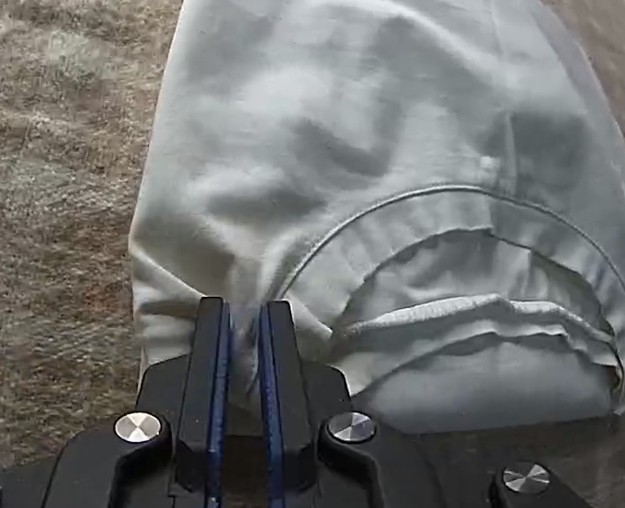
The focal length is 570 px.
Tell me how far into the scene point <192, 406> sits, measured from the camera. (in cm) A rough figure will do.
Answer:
9
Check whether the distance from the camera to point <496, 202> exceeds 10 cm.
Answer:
yes
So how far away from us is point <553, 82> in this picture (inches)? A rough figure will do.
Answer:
8
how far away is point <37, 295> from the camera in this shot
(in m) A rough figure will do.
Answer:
0.12
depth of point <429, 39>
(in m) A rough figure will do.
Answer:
0.19
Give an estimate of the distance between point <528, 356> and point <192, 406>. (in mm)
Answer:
138
